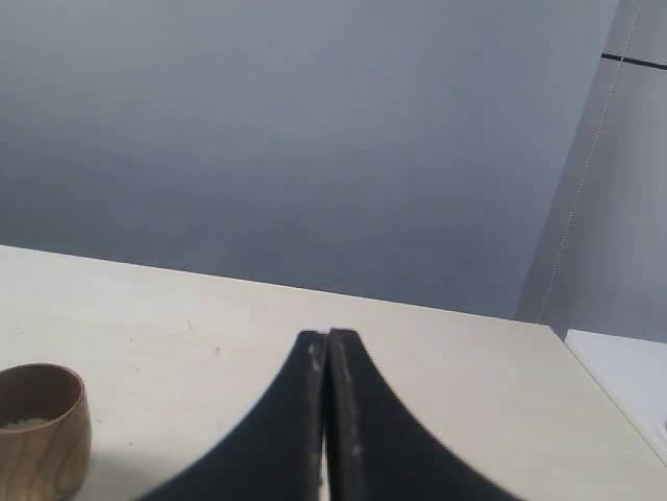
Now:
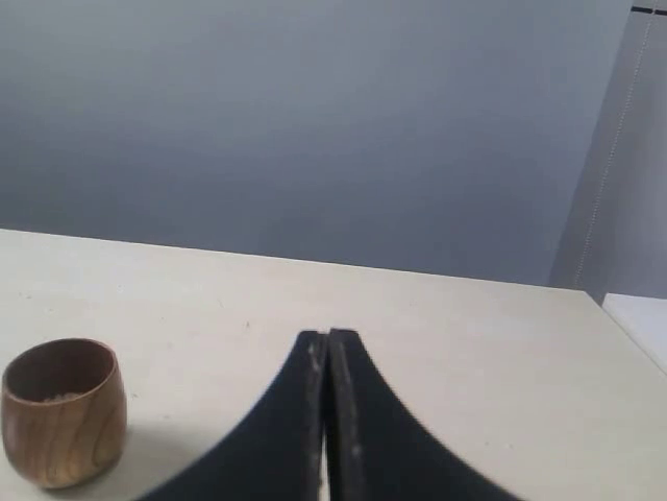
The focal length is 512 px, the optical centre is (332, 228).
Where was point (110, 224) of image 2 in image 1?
[80, 240]
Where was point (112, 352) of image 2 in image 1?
[78, 378]
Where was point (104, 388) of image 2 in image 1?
[71, 415]
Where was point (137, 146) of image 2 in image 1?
[113, 162]
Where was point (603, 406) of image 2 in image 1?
[565, 443]
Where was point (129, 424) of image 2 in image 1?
[93, 450]
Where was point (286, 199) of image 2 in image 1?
[261, 223]
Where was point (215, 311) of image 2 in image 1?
[185, 335]
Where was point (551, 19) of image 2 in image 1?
[525, 64]
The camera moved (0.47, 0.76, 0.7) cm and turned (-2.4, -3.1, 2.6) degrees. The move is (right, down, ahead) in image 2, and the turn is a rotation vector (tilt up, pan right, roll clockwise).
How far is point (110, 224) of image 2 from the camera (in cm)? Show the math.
Same point in image 1: (80, 240)
Lens distortion: small
With the camera's turn undone = (80, 240) rotated by (2.4, 3.1, -2.6) degrees = (114, 229)
Disparity in y = 229 - 224 = 5 px, too small to triangulate
Estimated depth ≈ 94.6 cm
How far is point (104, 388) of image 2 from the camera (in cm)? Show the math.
Same point in image 1: (71, 415)
Lens distortion: small
With the camera's turn undone = (71, 415) rotated by (2.4, 3.1, -2.6) degrees = (116, 397)
Disparity in x = 116 - 104 = 12 px
Pixels from centre = 116 - 332 = -216 px
Depth = (focal length * move right - pixels from centre * move ahead) / disparity = (512 * 0.47 - (-216) * 0.7) / 12 = (240.64 - (-151.2)) / 12 = 391.84 / 12 = 32.7 cm
